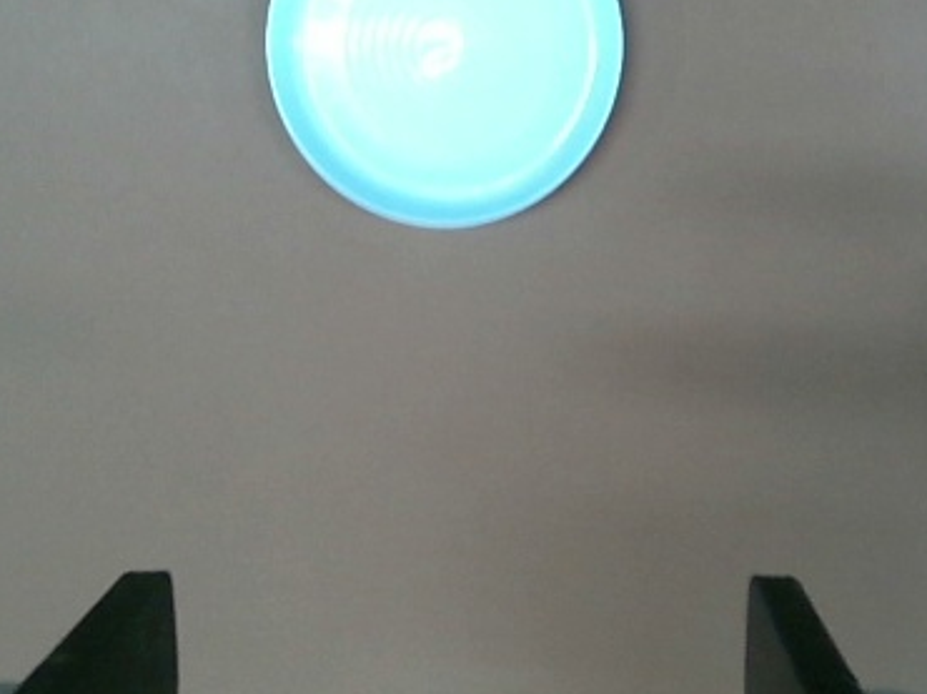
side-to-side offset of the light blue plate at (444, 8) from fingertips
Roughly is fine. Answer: 3 cm left
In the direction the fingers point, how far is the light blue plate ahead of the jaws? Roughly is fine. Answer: 36 cm
